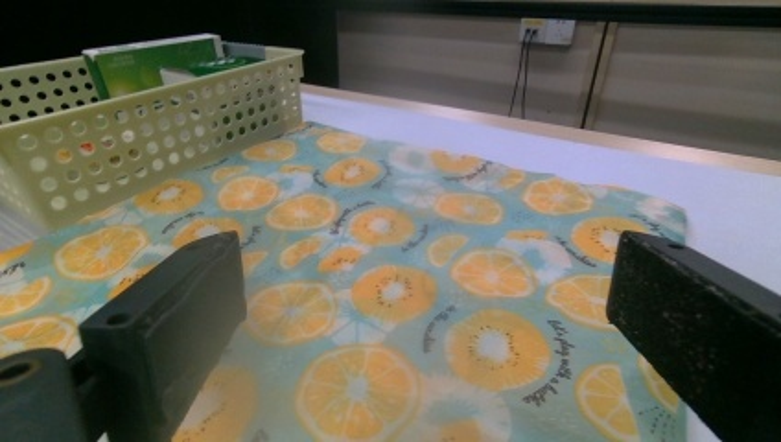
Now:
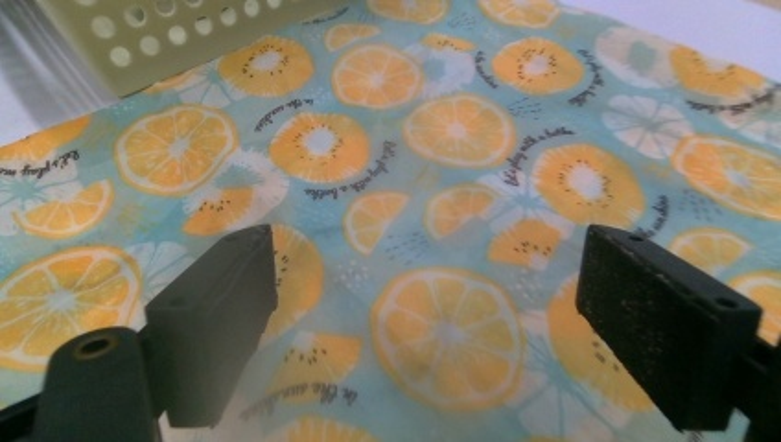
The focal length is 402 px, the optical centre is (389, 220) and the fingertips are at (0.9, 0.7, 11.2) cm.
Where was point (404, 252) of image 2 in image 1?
[265, 278]
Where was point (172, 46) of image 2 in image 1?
[98, 193]
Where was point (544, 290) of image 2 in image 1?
[350, 279]
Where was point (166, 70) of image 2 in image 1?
[93, 208]
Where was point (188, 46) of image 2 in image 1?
[111, 192]
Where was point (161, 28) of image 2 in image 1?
[90, 182]
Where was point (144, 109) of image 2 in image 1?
[77, 232]
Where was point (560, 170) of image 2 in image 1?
[365, 222]
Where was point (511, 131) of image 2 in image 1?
[335, 208]
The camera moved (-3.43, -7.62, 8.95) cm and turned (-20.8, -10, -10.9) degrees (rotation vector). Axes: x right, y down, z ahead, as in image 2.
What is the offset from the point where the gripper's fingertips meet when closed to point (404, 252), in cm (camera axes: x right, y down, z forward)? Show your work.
In image 1: (265, 278)
Lens distortion: small
Corrected for the turn = (265, 278) rotated by (20.8, 10, 10.9) degrees = (342, 114)
Shift in y = 114 - 252 = -138 px
Pixels from centre = 114 - 220 = -106 px
Depth = (focal length × move down - pixels from centre × move ahead) / shift = (402 × (-7.62) - (-106) × 8.95) / (-138) = (-3063.24 - (-948.7)) / (-138) = -2114.54 / (-138) = 15.3 cm
Right of the camera = (x - centre x) × depth / focal length = (404 - 389) × 15.3 / 402 = 0.6 cm
Down from the camera = (y - centre y) × depth / focal length = (252 - 220) × 15.3 / 402 = 1.2 cm
From the fingertips = (right, down, depth) - fingertips = (0.6, 1.2, 15.3) - (0.9, 0.7, 11.2) = (-0.3, 0.5, 4.1) cm
If I closed now, would that point be between the fingertips? no
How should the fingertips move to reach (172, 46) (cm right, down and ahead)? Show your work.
In image 1: (98, 193)
Lens distortion: small
Corrected for the turn = (98, 193) rotated by (20.8, 10, 10.9) degrees = (192, -4)
Shift in y = -4 - 46 = -50 px
Pixels from centre = -4 - 220 = -224 px
Depth = (focal length × move down - pixels from centre × move ahead) / shift = (402 × (-7.62) - (-224) × 8.95) / (-50) = (-3063.24 - (-2004.8)) / (-50) = -1058.44 / (-50) = 21.2 cm
Right of the camera ≈ -11.6 cm
Down from the camera ≈ -9.3 cm
From the fingertips = (right, down, depth) - fingertips = (-11.6, -9.3, 21.2) - (0.9, 0.7, 11.2) = (-12.5, -10.0, 10.0) cm
If I closed now, would that point be between the fingertips? no
